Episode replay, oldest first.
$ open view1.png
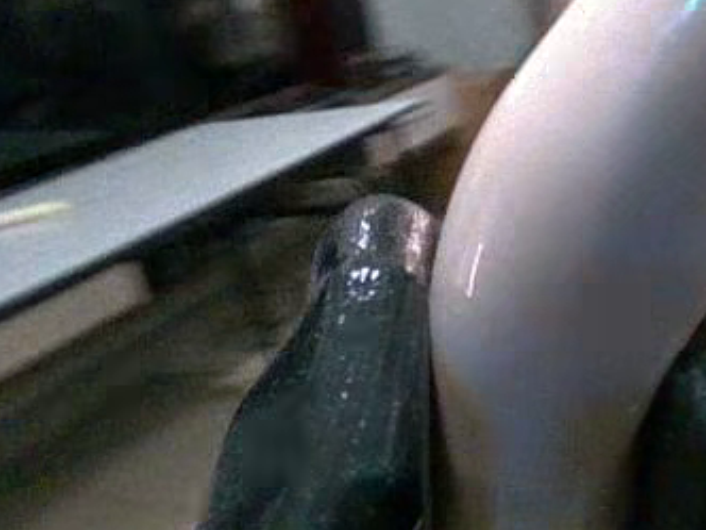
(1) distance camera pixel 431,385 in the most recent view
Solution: 7.0 centimeters
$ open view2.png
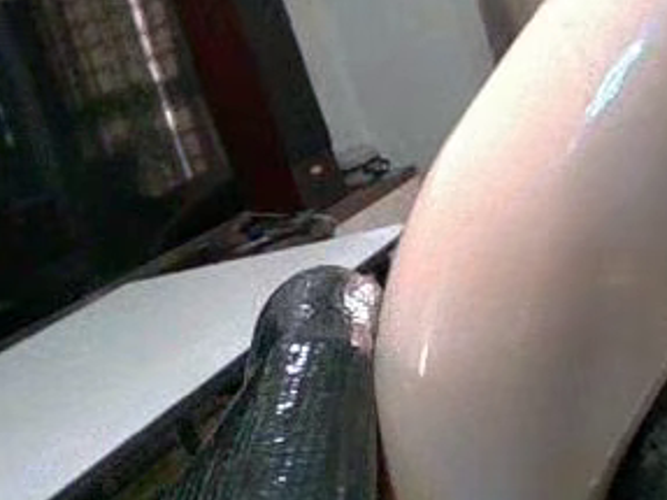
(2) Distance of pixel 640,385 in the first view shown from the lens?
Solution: 6.3 centimeters
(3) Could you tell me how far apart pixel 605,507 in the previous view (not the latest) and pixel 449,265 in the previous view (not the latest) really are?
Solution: 2.4 centimeters
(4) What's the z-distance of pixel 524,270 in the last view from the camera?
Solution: 6.2 centimeters
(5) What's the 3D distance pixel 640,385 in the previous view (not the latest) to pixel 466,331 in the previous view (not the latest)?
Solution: 1.4 centimeters
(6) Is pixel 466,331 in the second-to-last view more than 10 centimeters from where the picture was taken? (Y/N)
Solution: N
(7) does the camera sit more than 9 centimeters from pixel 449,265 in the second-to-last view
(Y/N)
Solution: N
